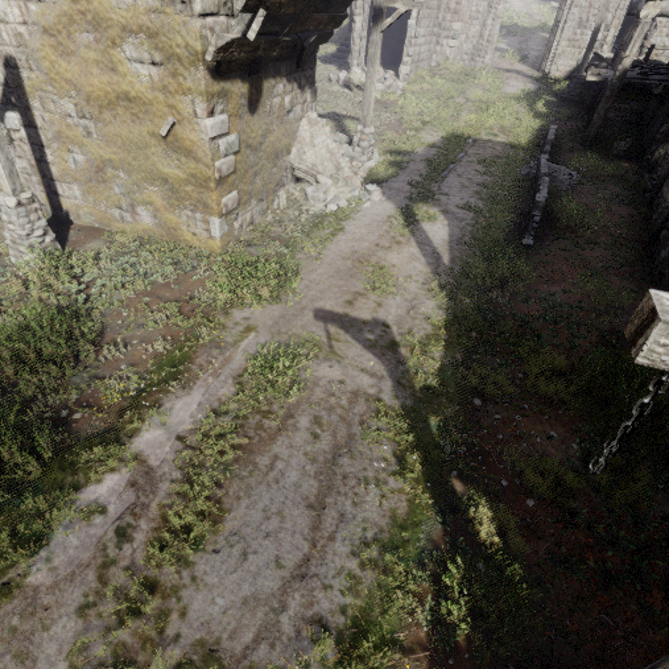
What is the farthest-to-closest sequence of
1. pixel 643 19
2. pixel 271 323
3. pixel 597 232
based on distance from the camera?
pixel 643 19
pixel 597 232
pixel 271 323

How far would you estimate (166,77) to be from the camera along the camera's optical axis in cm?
812

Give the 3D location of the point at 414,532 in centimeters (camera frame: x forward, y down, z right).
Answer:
(551, 254, 103)

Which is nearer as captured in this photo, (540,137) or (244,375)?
(244,375)

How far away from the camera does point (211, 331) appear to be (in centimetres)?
814

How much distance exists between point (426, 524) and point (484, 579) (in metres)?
0.96

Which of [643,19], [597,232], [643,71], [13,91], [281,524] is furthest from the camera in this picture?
[643,71]

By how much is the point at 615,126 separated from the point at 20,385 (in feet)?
78.1

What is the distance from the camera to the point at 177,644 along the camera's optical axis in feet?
14.4

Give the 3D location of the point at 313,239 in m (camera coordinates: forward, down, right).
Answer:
(10.82, -2.46, -0.55)

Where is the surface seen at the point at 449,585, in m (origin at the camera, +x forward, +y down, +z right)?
(4.89, 2.84, 1.30)

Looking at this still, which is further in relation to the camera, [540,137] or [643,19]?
[540,137]

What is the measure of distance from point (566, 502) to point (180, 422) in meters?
5.64

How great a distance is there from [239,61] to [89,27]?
292 centimetres

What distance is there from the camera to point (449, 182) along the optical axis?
13.9 m

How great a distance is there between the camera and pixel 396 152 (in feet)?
51.1

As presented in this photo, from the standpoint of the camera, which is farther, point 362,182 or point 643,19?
point 643,19

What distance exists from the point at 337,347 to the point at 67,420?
4.63 metres

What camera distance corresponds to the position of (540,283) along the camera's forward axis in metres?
10.0

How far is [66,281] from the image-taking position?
29.7 ft

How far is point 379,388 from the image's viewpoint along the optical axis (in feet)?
23.5

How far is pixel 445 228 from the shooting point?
11.4 meters

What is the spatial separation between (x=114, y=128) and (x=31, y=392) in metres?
5.94
